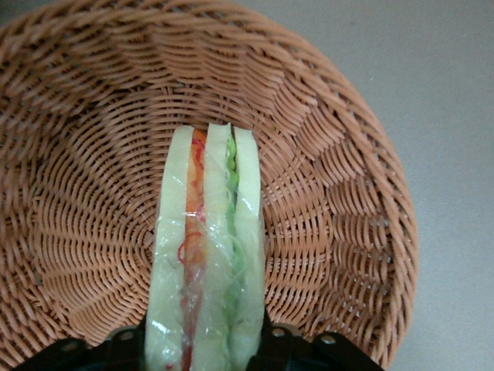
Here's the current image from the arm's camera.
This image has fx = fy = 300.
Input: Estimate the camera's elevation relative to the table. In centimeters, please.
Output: 20.9 cm
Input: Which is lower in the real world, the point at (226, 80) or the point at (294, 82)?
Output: The point at (226, 80)
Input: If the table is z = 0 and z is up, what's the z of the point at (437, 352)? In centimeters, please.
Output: 0.0 cm
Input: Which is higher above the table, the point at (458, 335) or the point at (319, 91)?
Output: The point at (319, 91)
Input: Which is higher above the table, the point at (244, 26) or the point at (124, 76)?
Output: The point at (244, 26)
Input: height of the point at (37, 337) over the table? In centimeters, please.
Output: 3.0 cm
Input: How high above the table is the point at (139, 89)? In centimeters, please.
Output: 1.7 cm
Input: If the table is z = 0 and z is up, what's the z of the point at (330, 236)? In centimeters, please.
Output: 1.6 cm
